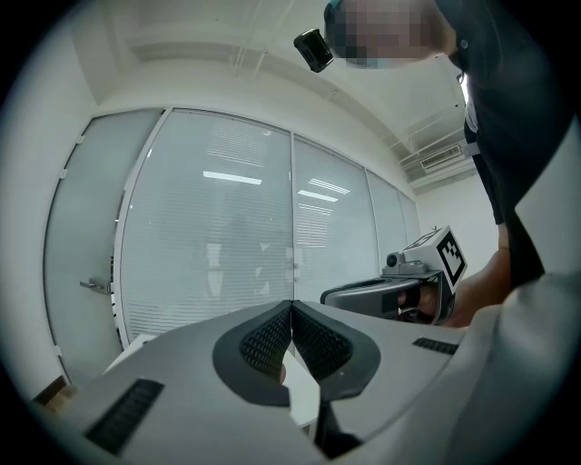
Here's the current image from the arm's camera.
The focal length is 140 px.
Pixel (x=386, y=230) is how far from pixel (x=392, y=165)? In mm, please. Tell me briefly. Straight-line distance, pixel (x=392, y=165) to pixel (x=386, y=230): 1472 millimeters.
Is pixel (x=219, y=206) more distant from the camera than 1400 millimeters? no
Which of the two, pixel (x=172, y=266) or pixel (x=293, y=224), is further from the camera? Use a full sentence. Of the two, pixel (x=172, y=266) and pixel (x=293, y=224), the farther is pixel (x=293, y=224).
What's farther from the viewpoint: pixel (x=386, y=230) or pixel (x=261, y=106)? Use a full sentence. Between pixel (x=386, y=230) and pixel (x=261, y=106), the greater distance from the camera belongs to pixel (x=386, y=230).
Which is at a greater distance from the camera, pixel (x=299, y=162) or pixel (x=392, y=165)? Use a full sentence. Of pixel (x=299, y=162) and pixel (x=392, y=165), the one sitting further away is pixel (x=392, y=165).
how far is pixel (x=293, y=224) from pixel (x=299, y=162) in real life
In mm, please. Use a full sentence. A straight line from pixel (x=299, y=162) to pixel (x=293, y=224) would be 558 millimeters long.
